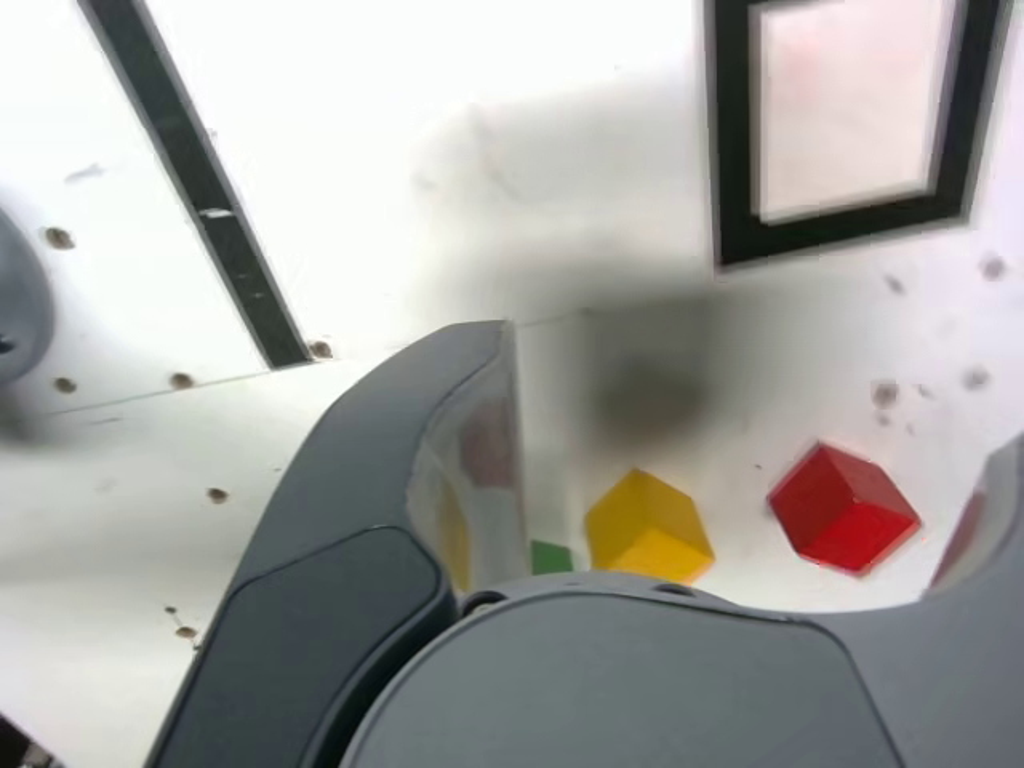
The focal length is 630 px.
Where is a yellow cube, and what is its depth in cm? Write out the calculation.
Position in the image: (648, 524)
Edges: (588, 514), (706, 534)
Span in the image = sqrt((706 - 588)**2 + (534 - 514)**2) = 120 px
Actual span ~ 5.7 cm
Depth = focal length * actual span / span in the image = 630 * 5.7 / 120 = 29.9 cm
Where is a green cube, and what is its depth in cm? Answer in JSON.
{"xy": [552, 556], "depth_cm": 32.3}
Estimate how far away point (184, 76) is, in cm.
20.4
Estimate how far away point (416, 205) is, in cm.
22.9
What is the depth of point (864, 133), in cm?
21.9
